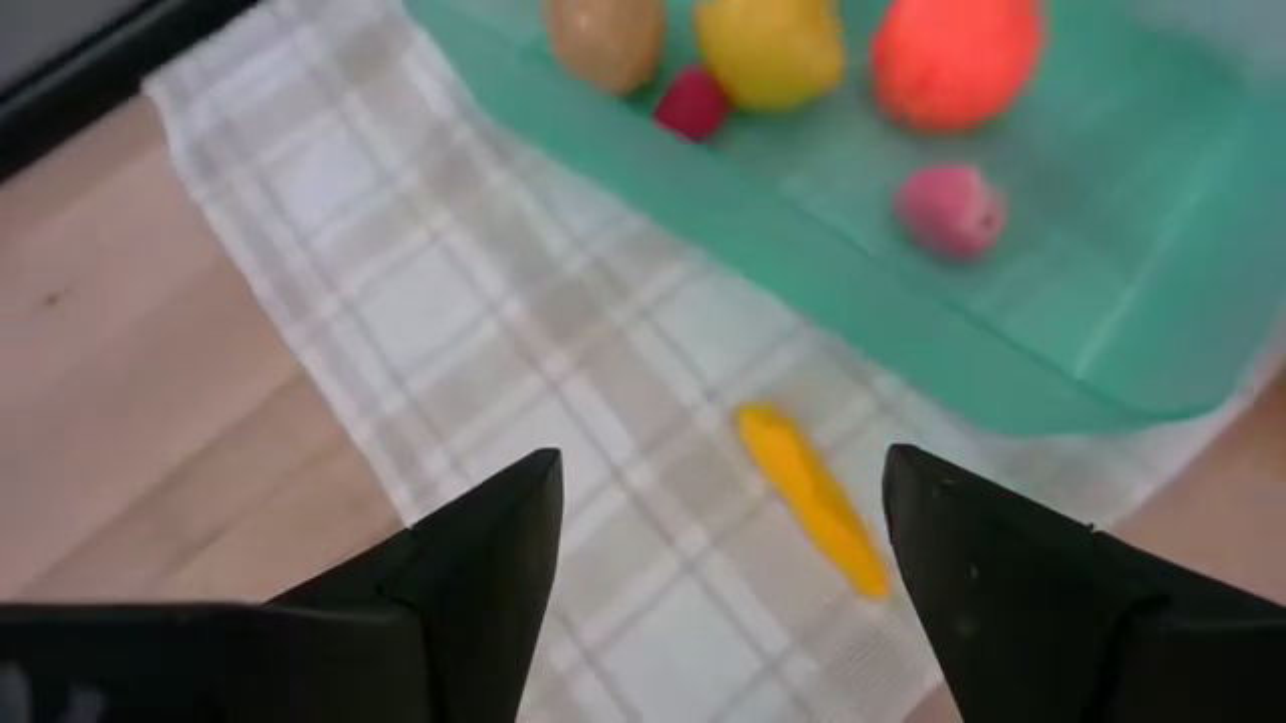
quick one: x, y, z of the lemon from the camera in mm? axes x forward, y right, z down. (206, 38, -102)
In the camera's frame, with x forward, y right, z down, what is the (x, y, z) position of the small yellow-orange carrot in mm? (187, 46, 38)
